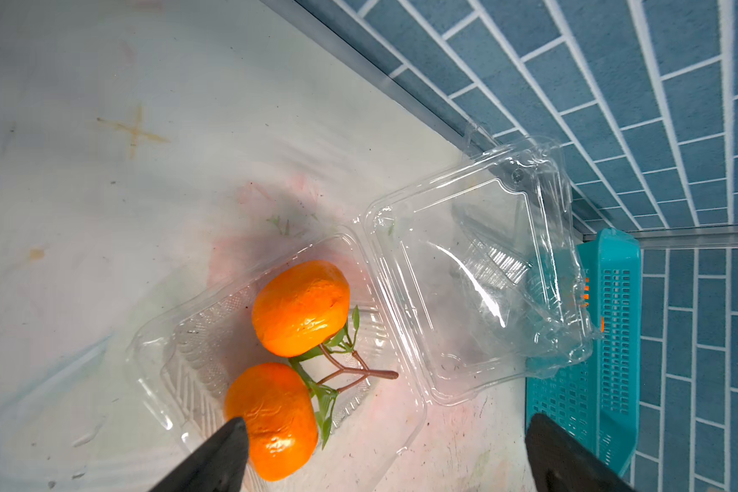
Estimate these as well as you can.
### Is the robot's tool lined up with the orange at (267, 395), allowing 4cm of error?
No

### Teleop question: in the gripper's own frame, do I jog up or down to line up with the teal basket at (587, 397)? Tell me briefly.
You'd move down.

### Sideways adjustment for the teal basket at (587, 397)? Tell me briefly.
Just about 26.4cm right.

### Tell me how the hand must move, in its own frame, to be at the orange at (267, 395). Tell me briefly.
It's 6.7cm left, 4.7cm down and 4.7cm forward in the gripper's frame.

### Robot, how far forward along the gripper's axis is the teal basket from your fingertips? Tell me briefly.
The teal basket is 19.3cm ahead.

